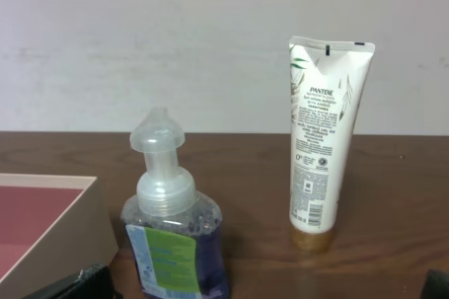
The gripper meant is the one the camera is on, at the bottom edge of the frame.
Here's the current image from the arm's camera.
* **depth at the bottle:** 8.9 inches
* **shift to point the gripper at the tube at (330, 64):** 2.1 inches right, then 1.8 inches up
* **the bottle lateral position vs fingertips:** 2.6 inches left
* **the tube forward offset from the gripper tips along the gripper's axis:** 8.0 inches
